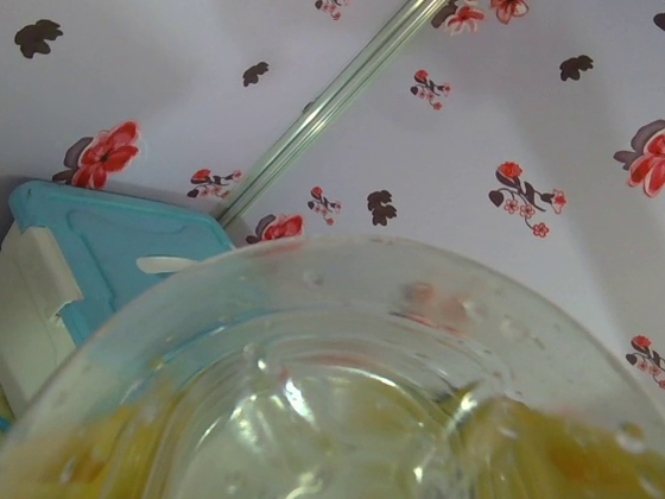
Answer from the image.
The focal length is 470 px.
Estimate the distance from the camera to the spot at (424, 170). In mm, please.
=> That's 716mm.
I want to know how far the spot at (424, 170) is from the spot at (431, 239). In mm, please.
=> ~106mm
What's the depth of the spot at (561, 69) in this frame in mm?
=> I'd say 642mm.
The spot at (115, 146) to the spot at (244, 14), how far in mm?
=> I'd say 223mm.
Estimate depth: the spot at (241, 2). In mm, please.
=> The depth is 519mm.
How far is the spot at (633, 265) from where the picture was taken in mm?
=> It's roughly 606mm from the lens.
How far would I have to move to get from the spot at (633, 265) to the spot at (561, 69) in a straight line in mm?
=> 280mm
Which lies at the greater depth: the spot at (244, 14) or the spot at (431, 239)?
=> The farther one is the spot at (431, 239).
